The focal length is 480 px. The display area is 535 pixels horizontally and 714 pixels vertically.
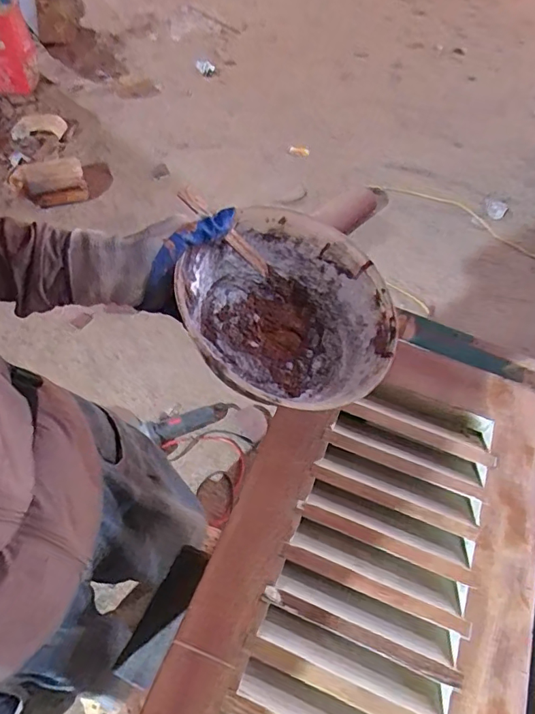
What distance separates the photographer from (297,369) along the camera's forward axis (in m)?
0.480

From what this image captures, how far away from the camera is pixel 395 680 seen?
0.406 metres

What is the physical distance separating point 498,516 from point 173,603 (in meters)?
0.393

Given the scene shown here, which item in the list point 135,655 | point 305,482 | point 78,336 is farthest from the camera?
point 78,336

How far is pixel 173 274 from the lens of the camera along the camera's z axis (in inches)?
16.17

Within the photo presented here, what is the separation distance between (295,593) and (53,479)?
0.229 m

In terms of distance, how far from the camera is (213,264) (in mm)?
484

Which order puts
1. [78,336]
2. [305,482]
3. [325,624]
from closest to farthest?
[325,624] < [305,482] < [78,336]

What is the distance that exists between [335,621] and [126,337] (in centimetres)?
133.9

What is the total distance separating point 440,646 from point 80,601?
12.88 inches

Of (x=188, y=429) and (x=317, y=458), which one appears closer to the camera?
(x=317, y=458)

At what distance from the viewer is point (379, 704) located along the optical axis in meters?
0.380

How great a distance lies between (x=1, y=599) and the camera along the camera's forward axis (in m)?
0.332

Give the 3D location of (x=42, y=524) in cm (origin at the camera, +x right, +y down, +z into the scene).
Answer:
(-17.2, 12.8, 36.5)

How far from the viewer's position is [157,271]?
0.404m

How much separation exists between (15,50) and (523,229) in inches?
96.97

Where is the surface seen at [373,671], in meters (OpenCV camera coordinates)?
(0.090, 0.266, 0.406)

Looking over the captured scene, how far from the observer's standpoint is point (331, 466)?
0.487 metres

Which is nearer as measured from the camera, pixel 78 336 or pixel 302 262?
pixel 302 262

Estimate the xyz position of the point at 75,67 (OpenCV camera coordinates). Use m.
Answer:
(-0.966, -1.455, 2.403)

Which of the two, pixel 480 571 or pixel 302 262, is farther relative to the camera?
pixel 302 262

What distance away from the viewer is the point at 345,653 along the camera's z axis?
1.365 ft

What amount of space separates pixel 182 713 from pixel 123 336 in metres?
1.345
